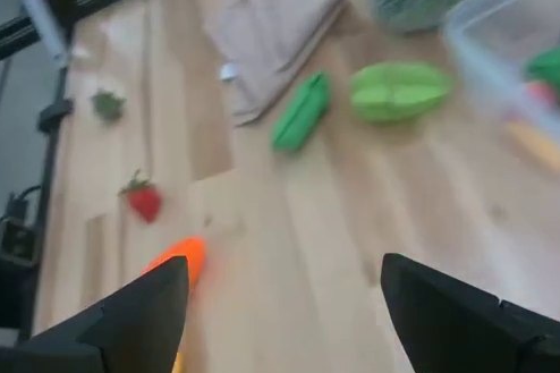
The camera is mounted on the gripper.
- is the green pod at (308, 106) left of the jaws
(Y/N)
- N
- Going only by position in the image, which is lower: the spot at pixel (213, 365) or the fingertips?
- the spot at pixel (213, 365)
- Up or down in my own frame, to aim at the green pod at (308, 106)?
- up
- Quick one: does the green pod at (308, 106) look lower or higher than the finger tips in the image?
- higher
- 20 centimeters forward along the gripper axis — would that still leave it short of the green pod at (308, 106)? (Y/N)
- Y
